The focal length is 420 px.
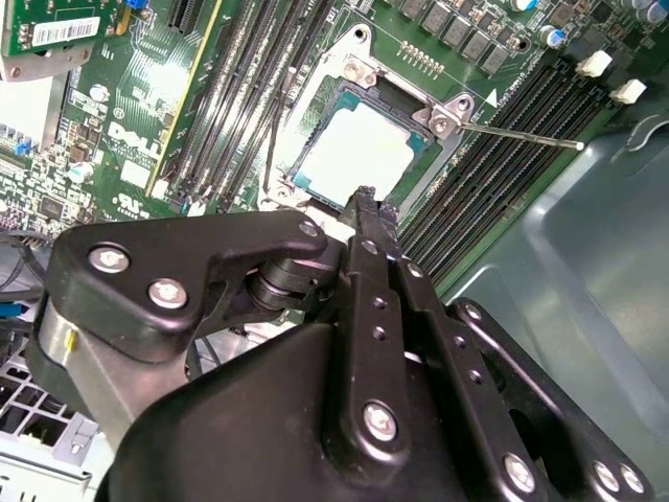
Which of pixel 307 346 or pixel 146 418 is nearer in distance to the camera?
pixel 146 418

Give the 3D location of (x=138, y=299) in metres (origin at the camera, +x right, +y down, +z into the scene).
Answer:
(-0.031, 0.008, 0.065)

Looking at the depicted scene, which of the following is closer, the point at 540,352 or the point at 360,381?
the point at 360,381

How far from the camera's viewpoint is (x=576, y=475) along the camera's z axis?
79 mm

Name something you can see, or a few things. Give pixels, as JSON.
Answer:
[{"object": "lever", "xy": [524, 136]}]

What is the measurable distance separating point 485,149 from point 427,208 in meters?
0.040

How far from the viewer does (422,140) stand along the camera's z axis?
0.194 m

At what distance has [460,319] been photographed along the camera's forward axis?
0.371 feet

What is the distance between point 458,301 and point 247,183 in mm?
134

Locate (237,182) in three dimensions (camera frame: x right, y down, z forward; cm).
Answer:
(-4.9, -3.4, 21.4)

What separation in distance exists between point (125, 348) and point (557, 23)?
194mm

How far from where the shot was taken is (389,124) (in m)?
0.189

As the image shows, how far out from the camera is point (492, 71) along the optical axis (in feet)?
0.573

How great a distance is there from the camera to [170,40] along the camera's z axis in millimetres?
180

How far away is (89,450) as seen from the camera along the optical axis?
215 millimetres

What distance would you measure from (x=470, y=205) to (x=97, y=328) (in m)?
0.189

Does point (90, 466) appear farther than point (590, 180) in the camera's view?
Yes

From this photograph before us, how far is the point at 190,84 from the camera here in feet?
0.520
